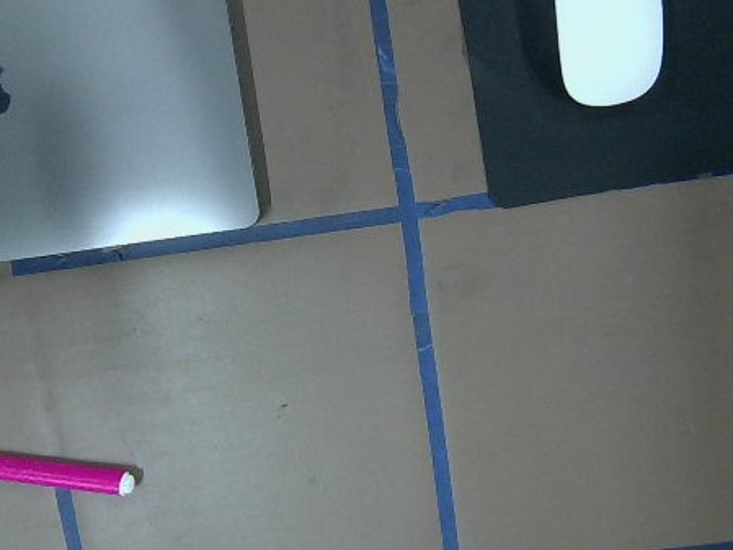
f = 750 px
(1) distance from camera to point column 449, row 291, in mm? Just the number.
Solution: 462
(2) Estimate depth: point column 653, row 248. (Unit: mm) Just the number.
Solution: 452
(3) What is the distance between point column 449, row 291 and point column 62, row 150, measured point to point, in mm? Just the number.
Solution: 247
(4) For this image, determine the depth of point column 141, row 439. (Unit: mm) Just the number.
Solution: 483
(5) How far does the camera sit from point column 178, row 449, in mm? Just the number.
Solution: 483
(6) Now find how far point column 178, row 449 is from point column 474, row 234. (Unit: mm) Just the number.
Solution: 232
